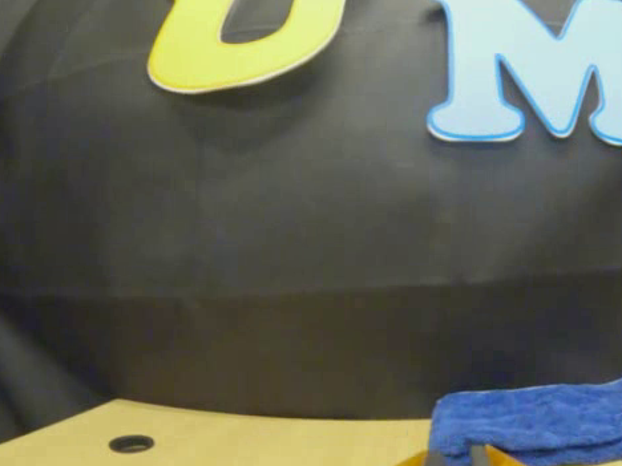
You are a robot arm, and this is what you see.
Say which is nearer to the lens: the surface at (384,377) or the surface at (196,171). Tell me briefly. Should be the surface at (384,377).
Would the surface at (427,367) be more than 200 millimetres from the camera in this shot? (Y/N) Y
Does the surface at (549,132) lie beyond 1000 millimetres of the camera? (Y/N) N
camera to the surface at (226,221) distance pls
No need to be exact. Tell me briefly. Somewhere near 554 millimetres.
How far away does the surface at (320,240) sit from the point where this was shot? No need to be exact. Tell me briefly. Somewhere near 520 millimetres.
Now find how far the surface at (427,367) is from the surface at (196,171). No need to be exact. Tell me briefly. Somewhere around 421 millimetres.
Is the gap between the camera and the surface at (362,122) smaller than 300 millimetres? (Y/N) N
